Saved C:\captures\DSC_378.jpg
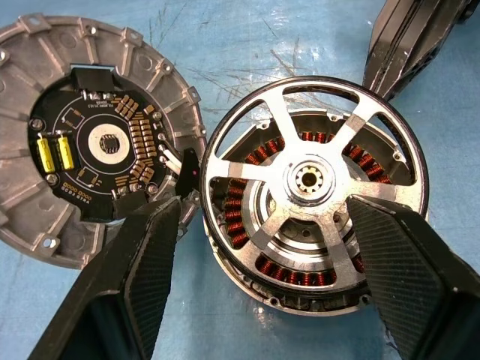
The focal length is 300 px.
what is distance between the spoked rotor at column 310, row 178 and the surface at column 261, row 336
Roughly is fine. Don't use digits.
eight centimetres
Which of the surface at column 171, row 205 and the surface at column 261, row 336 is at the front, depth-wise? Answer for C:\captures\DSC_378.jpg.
the surface at column 171, row 205
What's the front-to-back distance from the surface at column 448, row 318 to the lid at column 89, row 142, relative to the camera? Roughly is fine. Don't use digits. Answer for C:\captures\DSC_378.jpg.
five centimetres
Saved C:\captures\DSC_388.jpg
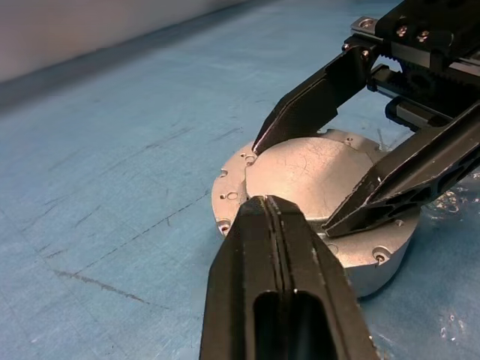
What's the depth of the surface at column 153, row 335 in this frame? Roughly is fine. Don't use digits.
fourteen centimetres
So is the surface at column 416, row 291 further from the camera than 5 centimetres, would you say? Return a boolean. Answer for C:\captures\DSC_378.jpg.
true
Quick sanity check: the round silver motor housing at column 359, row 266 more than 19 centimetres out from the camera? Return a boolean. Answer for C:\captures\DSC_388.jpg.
false
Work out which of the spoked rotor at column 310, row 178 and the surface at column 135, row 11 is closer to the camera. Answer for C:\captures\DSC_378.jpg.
the spoked rotor at column 310, row 178
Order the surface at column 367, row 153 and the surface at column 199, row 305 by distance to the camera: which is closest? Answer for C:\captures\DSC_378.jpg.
the surface at column 367, row 153
